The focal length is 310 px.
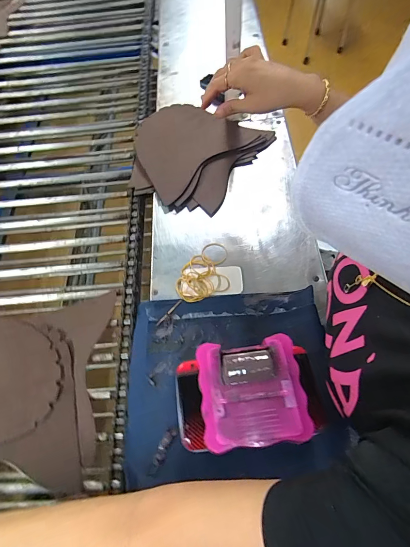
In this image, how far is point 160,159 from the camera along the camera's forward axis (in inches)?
25.26

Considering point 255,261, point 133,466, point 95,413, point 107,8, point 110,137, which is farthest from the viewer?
point 107,8

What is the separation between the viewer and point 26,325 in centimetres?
52.2

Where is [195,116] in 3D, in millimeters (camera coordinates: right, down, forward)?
(-23, -357, 703)

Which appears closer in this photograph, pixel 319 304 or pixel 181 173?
pixel 319 304

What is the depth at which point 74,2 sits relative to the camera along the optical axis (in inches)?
42.32

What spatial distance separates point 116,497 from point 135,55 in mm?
1043

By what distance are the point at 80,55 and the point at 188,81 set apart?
38.9cm

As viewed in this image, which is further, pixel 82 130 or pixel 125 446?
pixel 82 130

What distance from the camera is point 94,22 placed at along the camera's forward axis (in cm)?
98.9

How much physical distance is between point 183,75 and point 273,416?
84.5 cm

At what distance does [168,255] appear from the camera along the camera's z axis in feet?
1.846

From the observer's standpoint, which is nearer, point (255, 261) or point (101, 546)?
point (101, 546)

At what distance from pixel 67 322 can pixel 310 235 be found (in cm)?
45.6

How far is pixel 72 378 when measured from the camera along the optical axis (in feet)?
1.591

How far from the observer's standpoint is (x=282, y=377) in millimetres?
327

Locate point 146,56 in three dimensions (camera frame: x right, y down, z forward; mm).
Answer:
(-171, -630, 896)

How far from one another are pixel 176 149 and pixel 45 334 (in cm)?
44.3

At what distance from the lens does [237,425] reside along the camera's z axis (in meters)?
0.308

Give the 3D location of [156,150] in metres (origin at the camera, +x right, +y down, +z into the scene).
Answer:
(-0.103, -0.259, 0.650)

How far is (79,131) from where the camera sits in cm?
75.0

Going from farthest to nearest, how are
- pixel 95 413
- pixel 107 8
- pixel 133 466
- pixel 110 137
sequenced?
pixel 107 8 → pixel 110 137 → pixel 95 413 → pixel 133 466

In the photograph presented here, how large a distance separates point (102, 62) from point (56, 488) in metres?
1.009
